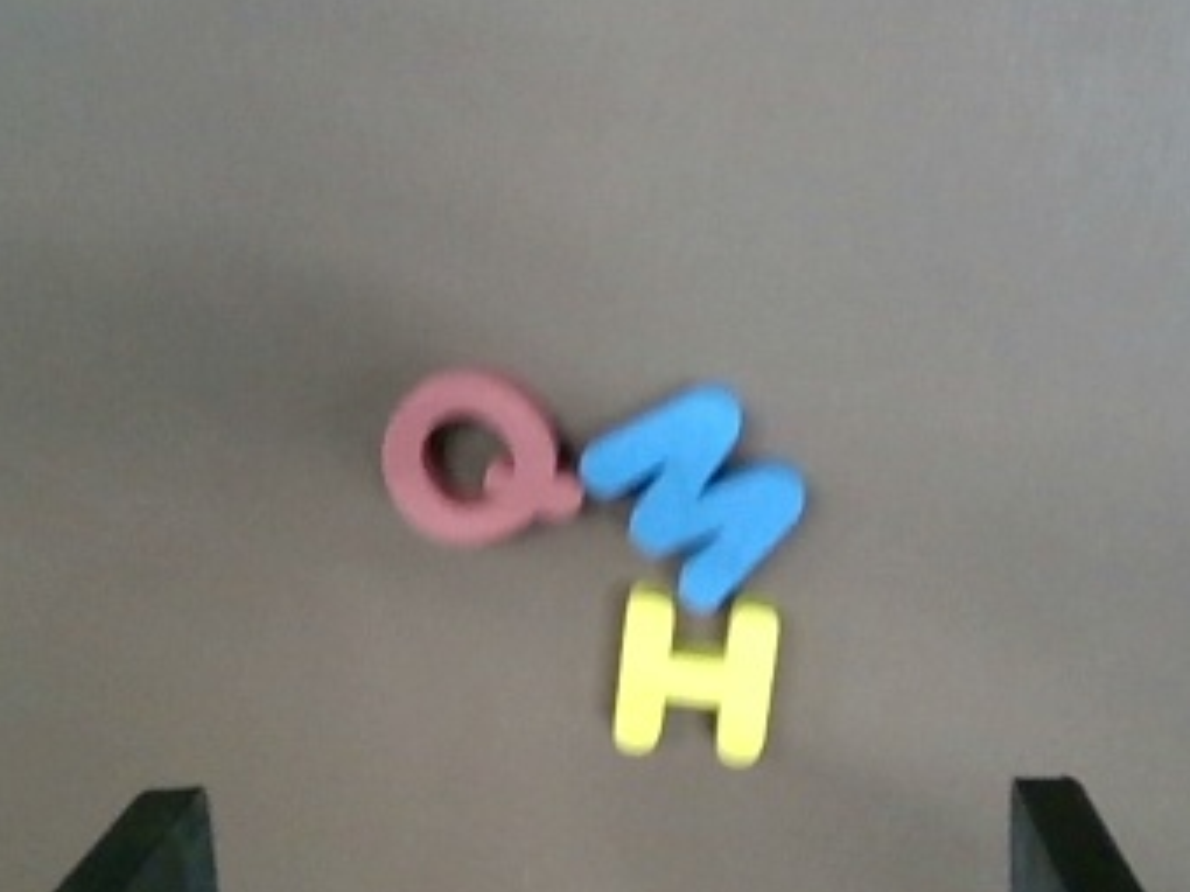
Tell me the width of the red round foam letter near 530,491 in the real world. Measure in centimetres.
The red round foam letter near 530,491: about 3.4 centimeters.

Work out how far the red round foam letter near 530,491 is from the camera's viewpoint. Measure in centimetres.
Maybe 25.4 centimeters.

